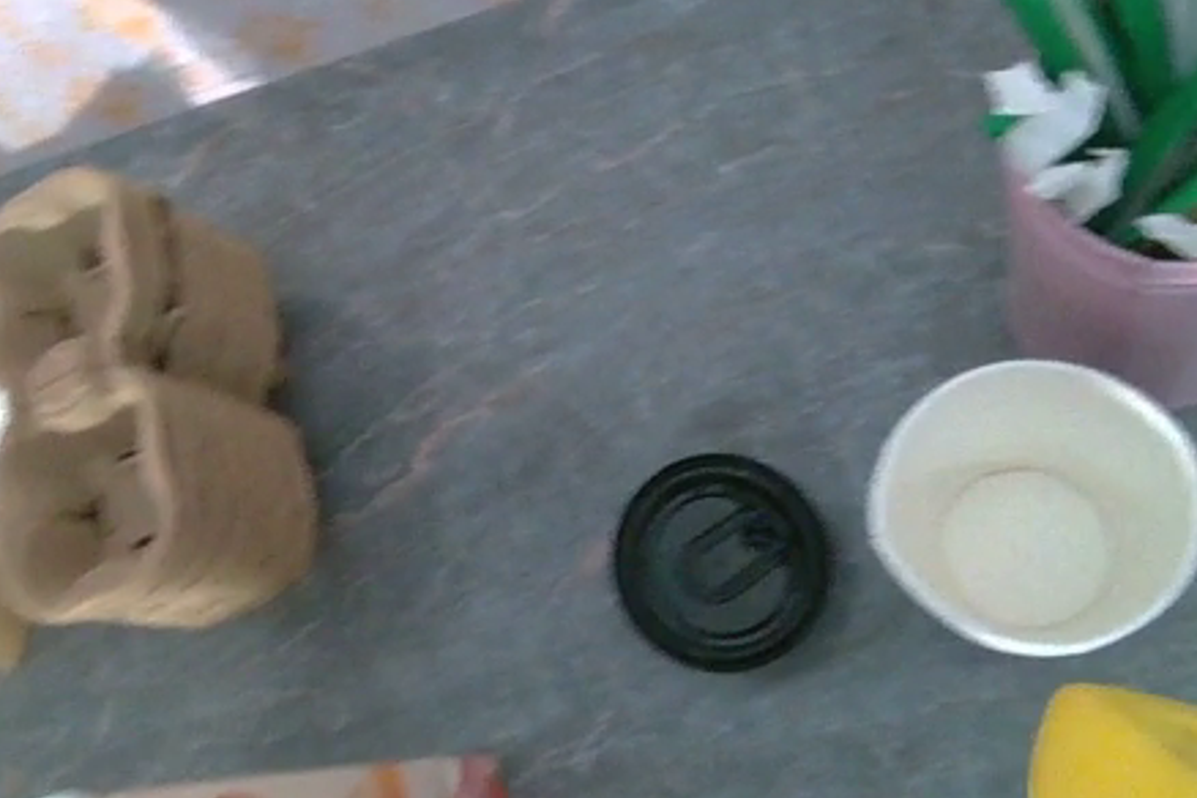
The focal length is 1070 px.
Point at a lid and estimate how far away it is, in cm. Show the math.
Pixel: (720, 558)
Opposite edges: (643, 485), (800, 641)
Apparent size = sqrt((800 - 643)^2 + (641 - 485)^2) = 221 px
Real size ≈ 8.9 cm
Depth = focal length * real size / apparent size = 1070 * 8.9 / 221 = 43.1 cm
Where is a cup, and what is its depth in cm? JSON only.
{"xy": [1039, 509], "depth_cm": 40.6}
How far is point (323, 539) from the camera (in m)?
0.58
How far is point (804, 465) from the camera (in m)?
0.49
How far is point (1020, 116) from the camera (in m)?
0.30
